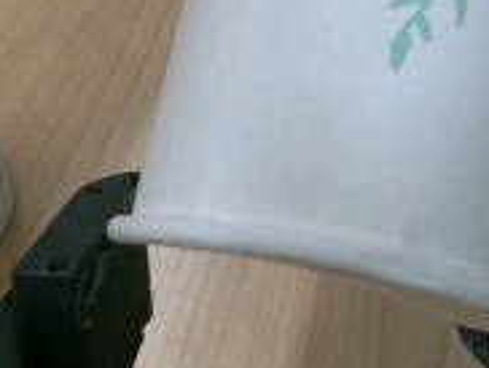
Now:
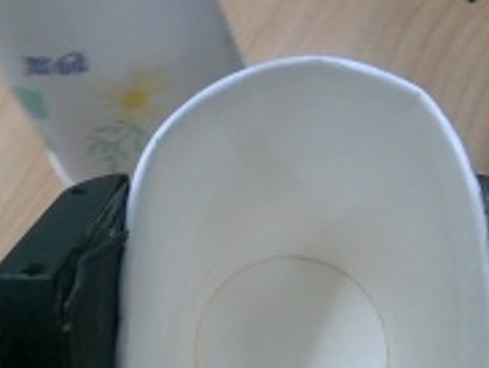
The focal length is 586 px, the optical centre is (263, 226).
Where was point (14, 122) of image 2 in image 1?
out of view
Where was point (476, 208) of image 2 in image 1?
moved
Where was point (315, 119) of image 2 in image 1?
out of view
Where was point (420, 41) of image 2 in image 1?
out of view
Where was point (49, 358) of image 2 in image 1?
on the gripper
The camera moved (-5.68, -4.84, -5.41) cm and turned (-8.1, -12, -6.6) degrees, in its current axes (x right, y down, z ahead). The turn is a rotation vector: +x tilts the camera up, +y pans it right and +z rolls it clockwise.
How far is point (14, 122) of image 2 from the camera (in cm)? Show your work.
Match in image 1: out of view, so can't triangulate
Depth: about 32.8 cm
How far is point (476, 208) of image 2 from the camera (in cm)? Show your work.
Match in image 1: it moved, so can't triangulate
Depth: about 9.7 cm
